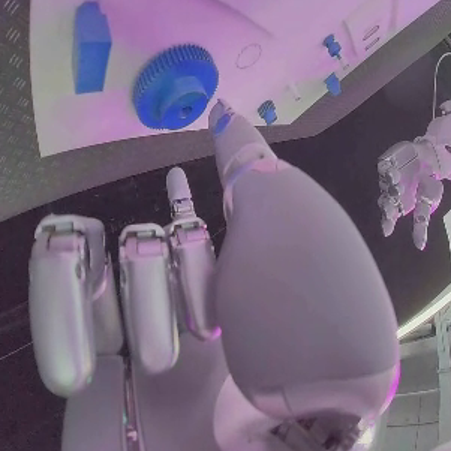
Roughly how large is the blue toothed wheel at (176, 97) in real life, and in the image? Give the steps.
Actual span ~ 4.6 cm
Edge pixels: (176, 47), (176, 129)
Span in pixels = 129 - 47 = 82 px
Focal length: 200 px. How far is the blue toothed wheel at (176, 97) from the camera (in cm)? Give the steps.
Depth = focal length * actual span / span in pixels = 200 * 4.6 / 82 = 11.2 cm
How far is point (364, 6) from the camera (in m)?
0.135
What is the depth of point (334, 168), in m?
0.951
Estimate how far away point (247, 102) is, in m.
0.218
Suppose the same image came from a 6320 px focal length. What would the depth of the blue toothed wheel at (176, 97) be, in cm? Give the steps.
Depth = focal length * actual span / span in pixels = 6320 * 4.6 / 82 = 354.5 cm
